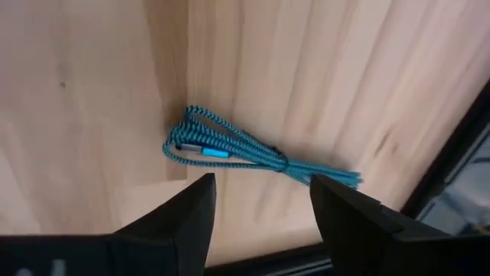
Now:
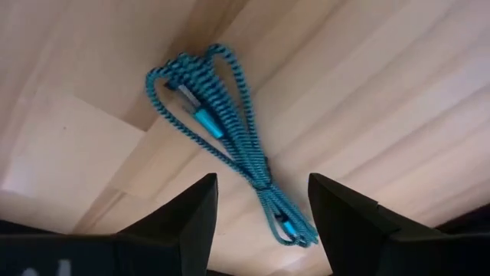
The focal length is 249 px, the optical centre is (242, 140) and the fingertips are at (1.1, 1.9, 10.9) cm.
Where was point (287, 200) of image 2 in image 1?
[312, 166]
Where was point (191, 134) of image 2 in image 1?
[211, 164]
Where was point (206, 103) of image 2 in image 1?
[203, 144]
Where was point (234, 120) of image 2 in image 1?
[227, 142]
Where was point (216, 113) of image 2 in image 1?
[212, 145]
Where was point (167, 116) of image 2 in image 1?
[190, 163]
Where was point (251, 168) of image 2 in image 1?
[264, 161]
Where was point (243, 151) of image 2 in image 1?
[248, 154]
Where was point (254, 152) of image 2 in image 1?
[257, 150]
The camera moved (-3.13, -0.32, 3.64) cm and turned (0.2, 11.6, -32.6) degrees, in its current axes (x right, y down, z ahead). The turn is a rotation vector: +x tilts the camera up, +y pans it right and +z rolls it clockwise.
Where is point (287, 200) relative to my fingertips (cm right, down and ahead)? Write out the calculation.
Match in image 1: (312, 166)
Lens distortion: small
With the camera's turn undone = (312, 166) rotated by (-0.2, -11.6, 32.6) degrees = (238, 185)
Parallax in x = 238 − 287 = -49 px
Pixels from centre = 238 − 242 = -4 px
Depth = (focal length × move right − pixels from centre × move ahead) / parallax = (249 × (-3.13) − (-4) × 3.64) / (-49) = (-779.37 − (-14.56)) / (-49) = -764.81 / (-49) = 15.6 cm
Right of the camera = (x − centre x) × depth / focal length = (287 − 242) × 15.6 / 249 = 2.8 cm
Down from the camera = (y − centre y) × depth / focal length = (200 − 140) × 15.6 / 249 = 3.8 cm
From the fingertips = (right, down, depth) − fingertips = (2.8, 3.8, 15.6) − (1.1, 1.9, 10.9) = (1.7, 1.9, 4.7) cm
If I closed now, would that point be between the fingertips? no
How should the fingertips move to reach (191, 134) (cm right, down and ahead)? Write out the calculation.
Match in image 1: (211, 164)
Lens distortion: small
With the camera's turn undone = (211, 164) rotated by (-0.2, -11.6, 32.6) degrees = (152, 130)
Parallax in x = 152 − 191 = -39 px
Pixels from centre = 152 − 242 = -90 px
Depth = (focal length × move right − pixels from centre × move ahead) / parallax = (249 × (-3.13) − (-90) × 3.64) / (-39) = (-779.37 − (-327.6)) / (-39) = -451.77 / (-39) = 11.6 cm
Right of the camera = (x − centre x) × depth / focal length = (191 − 242) × 11.6 / 249 = -2.4 cm
Down from the camera = (y − centre y) × depth / focal length = (134 − 140) × 11.6 / 249 = -0.3 cm
From the fingertips = (right, down, depth) − fingertips = (-2.4, -0.3, 11.6) − (1.1, 1.9, 10.9) = (-3.5, -2.2, 0.7) cm
If I closed now, would that point be between the fingertips? maybe
